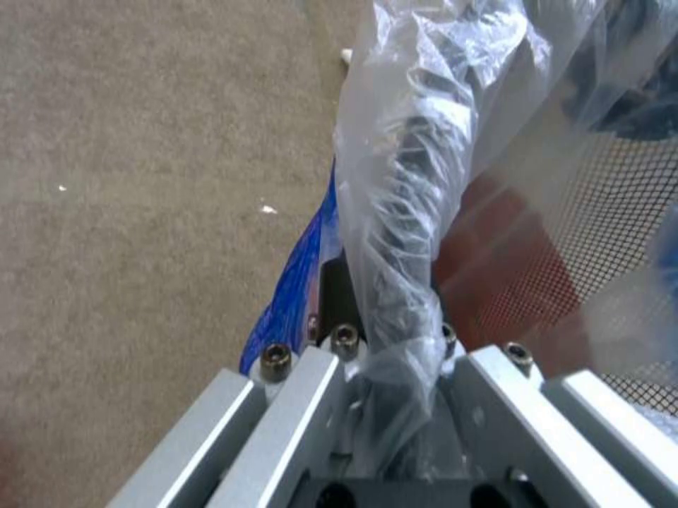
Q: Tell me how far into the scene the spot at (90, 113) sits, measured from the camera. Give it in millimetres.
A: The depth is 452 millimetres.
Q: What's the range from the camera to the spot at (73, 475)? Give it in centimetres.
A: Its depth is about 30.5 centimetres.
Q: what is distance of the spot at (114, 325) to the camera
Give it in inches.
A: Approximately 14.3 inches.
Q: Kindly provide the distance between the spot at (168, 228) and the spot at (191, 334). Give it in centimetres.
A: 10.9 centimetres
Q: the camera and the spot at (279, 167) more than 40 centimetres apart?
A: Yes
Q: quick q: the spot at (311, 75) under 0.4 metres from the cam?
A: No
